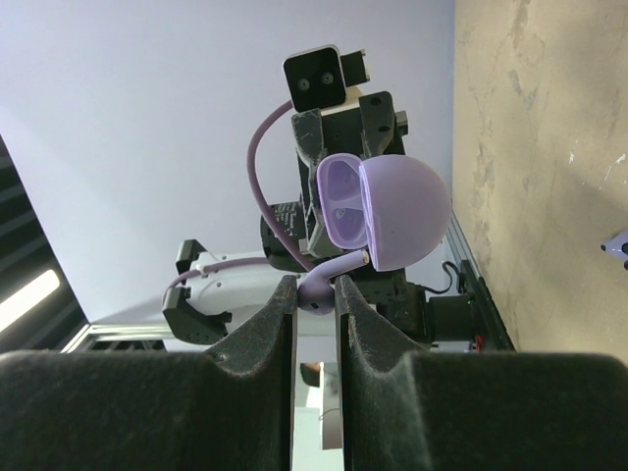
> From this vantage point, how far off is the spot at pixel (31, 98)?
0.757 meters
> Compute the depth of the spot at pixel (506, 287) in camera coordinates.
0.422 meters
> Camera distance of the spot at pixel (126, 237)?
0.888 meters
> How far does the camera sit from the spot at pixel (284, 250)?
0.345 meters
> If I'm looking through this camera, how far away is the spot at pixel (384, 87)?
0.664 meters
